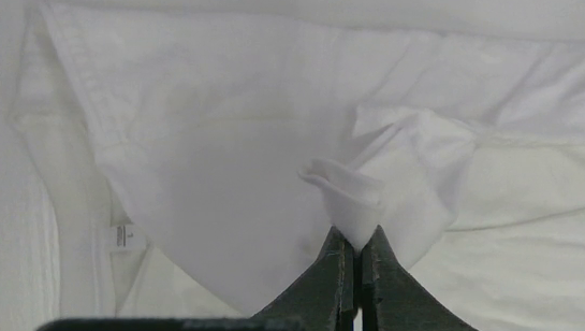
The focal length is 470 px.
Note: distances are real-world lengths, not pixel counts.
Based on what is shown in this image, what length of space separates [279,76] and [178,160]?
0.08 m

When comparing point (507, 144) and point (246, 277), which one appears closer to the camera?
point (246, 277)

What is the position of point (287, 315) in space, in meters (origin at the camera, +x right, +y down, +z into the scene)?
(-0.001, 0.025, 0.077)

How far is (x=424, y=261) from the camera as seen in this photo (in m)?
0.30

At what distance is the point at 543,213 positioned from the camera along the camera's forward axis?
12.97 inches

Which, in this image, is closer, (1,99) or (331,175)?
(331,175)

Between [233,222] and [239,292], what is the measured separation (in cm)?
3.9

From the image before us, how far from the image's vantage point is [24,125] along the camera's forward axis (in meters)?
0.26

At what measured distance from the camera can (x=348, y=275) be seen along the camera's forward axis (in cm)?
9.9

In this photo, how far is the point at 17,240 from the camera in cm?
25.2

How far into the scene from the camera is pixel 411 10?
0.31 metres

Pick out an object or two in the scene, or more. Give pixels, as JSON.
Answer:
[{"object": "white t-shirt", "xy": [371, 185]}]

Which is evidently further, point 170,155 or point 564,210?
point 564,210

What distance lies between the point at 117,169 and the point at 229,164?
58mm

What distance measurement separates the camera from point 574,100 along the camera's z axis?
33.6cm

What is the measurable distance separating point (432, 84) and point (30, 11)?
0.23 meters

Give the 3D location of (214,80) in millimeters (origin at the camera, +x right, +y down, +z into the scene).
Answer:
(-44, -49, 277)

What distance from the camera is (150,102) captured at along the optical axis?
0.877 feet
